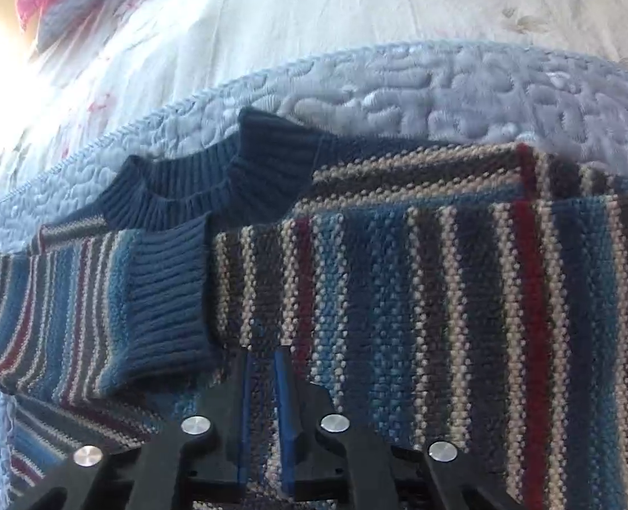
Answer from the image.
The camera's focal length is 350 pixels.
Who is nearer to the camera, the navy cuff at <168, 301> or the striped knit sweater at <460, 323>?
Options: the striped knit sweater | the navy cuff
the striped knit sweater
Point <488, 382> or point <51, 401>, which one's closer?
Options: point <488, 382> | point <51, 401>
point <488, 382>
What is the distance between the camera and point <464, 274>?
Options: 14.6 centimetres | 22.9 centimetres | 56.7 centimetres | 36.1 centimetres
14.6 centimetres
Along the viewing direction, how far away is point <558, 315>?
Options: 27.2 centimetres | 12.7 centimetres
12.7 centimetres
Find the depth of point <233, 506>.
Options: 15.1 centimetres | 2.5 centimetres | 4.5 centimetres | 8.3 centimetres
15.1 centimetres
